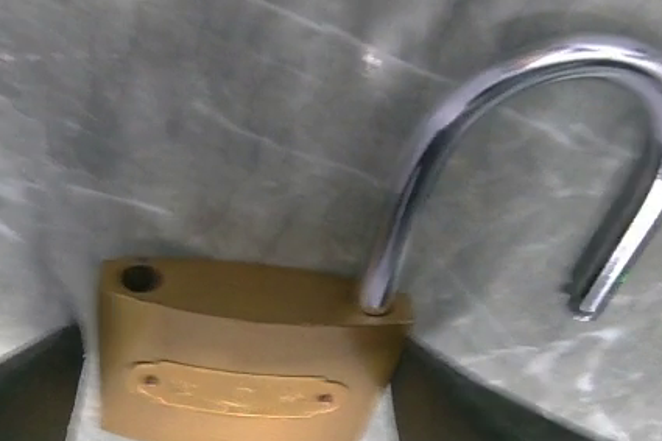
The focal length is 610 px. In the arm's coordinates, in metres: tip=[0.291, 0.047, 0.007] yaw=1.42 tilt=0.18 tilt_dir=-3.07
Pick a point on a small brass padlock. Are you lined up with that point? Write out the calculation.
Small brass padlock: at (250, 360)
Where the gripper would land: (235, 344)
Offset right in the picture ≈ 0.004 m
Offset up in the picture ≈ 0.013 m (measured parallel to the ground, though from here the point appears below the landing spot)
Picture right, in the arm's axes = (cos(yaw), sin(yaw)) = (cos(1.42), sin(1.42)) = (0.150, 0.989)
Picture up, in the arm's axes = (-sin(yaw), cos(yaw)) = (-0.989, 0.150)
Move = offset right * picture right + offset up * picture up = 0.004 * (0.150, 0.989) + 0.013 * (-0.989, 0.150) = (-0.012, 0.006) m
Target = tip + move = (0.291, 0.047) + (-0.012, 0.006) = (0.279, 0.053) m
Length of the move = sqrt((-0.012)^2 + 0.006^2) = 0.013 m
Lined up (within 0.02 m)? 0.013 < 0.02, so yes
